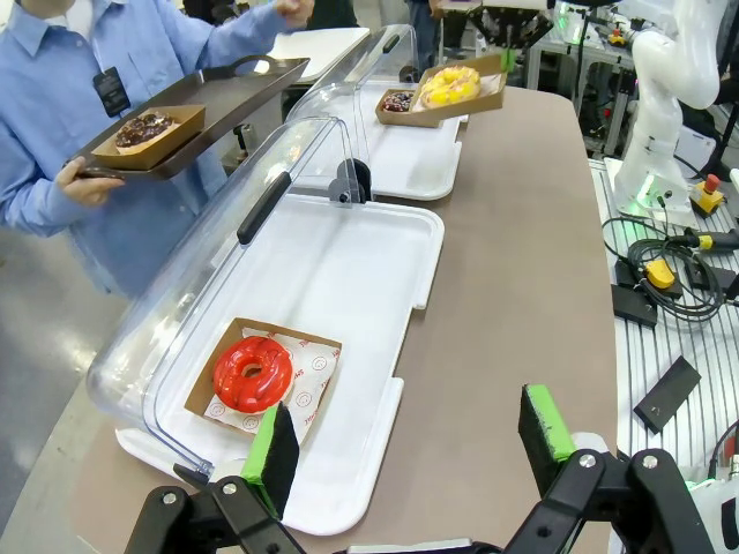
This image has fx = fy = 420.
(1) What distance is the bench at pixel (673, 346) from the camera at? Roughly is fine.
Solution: approximately 0.60 m
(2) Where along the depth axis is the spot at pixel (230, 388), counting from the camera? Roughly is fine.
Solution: approximately 0.42 m
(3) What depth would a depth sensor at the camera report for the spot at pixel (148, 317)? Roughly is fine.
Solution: approximately 0.32 m
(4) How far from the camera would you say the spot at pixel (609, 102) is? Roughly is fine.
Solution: approximately 2.18 m
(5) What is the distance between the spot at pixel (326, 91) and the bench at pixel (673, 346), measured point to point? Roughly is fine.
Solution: approximately 0.73 m
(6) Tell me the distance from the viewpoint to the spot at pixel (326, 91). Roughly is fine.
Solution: approximately 0.56 m
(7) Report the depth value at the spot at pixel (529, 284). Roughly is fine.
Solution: approximately 0.54 m
